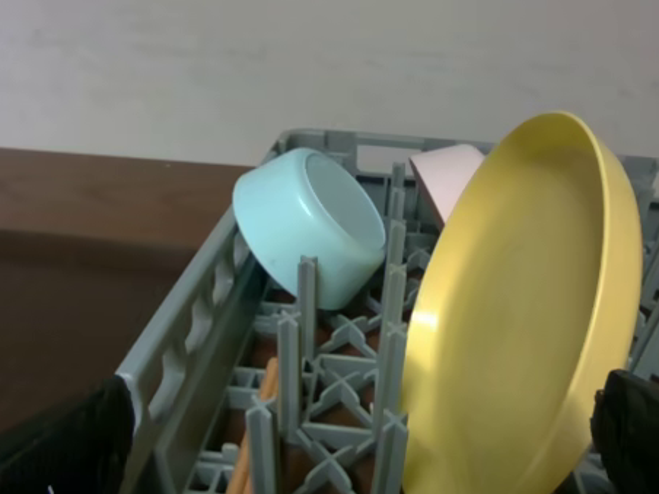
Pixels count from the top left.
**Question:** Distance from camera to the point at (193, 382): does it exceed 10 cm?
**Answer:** yes

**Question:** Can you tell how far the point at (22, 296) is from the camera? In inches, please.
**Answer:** 15.0 in

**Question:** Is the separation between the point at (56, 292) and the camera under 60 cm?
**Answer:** yes

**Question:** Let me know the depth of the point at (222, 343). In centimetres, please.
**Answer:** 28.0 cm

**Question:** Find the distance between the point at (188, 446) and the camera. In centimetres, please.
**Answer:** 23.8 cm

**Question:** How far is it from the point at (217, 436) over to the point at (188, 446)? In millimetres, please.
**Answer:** 40 mm

